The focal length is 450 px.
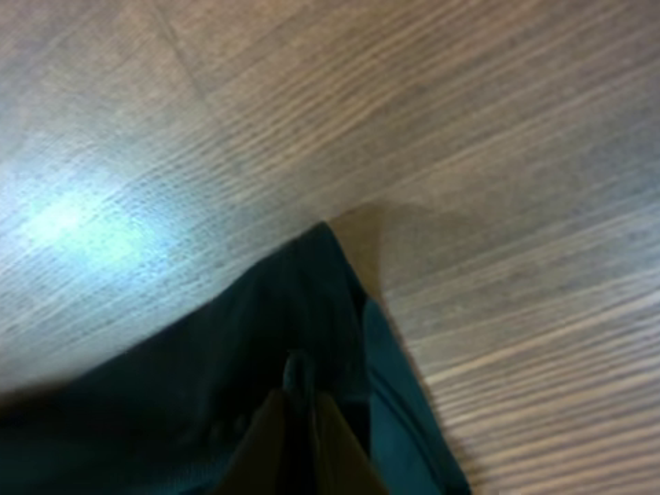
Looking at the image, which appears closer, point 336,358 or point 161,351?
point 336,358

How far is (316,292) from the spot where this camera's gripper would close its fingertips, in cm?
11.6

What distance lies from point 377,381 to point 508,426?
6.7 centimetres

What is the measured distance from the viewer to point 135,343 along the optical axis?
0.241 meters

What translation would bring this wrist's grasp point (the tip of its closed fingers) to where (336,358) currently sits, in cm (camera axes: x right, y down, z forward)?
(1.0, 1.8, 11.7)

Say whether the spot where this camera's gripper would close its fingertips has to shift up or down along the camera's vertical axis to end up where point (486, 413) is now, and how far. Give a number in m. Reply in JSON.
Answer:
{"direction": "down", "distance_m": 0.045}

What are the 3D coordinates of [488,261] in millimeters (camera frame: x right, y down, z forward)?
(68, 6, 197)

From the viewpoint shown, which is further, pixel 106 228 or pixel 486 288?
pixel 106 228

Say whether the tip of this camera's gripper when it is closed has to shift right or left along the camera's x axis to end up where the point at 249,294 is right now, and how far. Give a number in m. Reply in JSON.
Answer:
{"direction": "left", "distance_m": 0.032}

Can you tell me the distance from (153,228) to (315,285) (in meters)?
0.087

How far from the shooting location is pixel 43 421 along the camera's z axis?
0.272 m

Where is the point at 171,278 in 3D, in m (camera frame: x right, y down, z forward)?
(-0.082, 0.016, 0.225)

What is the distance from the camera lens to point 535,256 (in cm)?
19.3

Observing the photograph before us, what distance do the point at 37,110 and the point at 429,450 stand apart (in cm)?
25.7

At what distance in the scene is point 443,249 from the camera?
198 millimetres

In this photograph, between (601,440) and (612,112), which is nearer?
(612,112)

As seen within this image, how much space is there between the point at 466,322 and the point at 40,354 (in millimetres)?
243

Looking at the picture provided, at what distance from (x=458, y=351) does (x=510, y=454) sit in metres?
0.061

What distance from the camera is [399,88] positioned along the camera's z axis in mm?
182

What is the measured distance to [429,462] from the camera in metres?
0.225

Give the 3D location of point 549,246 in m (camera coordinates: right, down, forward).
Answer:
(0.090, 0.000, 0.191)

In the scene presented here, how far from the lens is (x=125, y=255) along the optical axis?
225 mm

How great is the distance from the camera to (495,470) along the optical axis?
0.227 m

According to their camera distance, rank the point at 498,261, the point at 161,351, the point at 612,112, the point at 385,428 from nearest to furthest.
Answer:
the point at 612,112 < the point at 498,261 < the point at 385,428 < the point at 161,351

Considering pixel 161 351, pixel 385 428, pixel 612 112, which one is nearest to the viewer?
pixel 612 112

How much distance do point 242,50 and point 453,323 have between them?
0.152m

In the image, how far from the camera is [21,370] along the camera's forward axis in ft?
0.861
